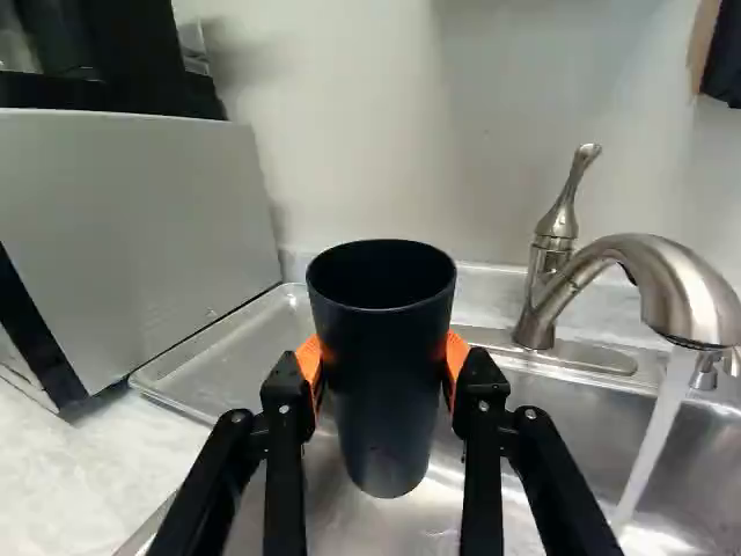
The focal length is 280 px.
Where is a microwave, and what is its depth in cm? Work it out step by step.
Location: (139, 221)
Endpoints: (141, 115), (141, 364)
Apparent span = 364 - 115 = 249 px
True span ≈ 30.5 cm
Depth = focal length * true span / apparent span = 280 * 30.5 / 249 = 34.3 cm
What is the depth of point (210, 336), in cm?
43.5
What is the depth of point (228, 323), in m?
0.465
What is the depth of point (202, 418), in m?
0.304
